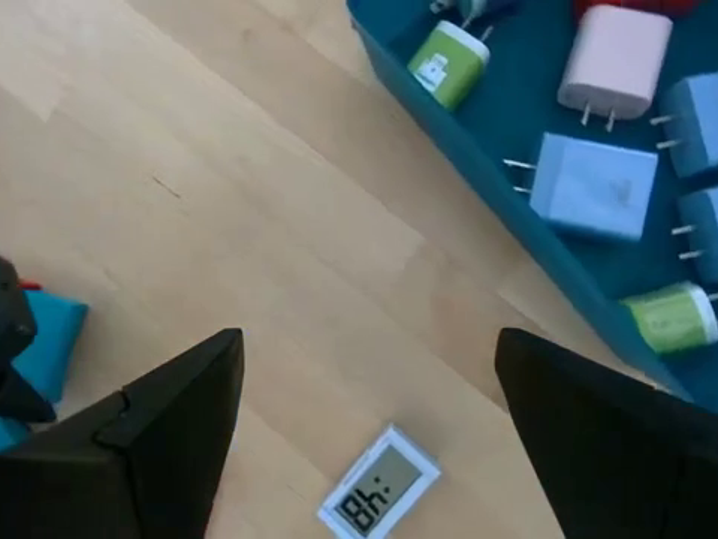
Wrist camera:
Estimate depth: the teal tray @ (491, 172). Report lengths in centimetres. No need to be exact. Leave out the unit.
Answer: 22
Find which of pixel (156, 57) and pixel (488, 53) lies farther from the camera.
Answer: pixel (156, 57)
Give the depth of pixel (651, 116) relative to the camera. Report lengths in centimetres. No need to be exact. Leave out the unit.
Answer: 27
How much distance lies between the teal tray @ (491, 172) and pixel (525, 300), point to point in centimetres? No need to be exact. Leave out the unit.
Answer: 8
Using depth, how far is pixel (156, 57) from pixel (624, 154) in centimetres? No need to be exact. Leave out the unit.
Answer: 27
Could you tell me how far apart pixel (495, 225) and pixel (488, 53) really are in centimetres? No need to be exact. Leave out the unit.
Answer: 9
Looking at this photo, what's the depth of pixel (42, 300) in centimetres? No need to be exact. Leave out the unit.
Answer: 28
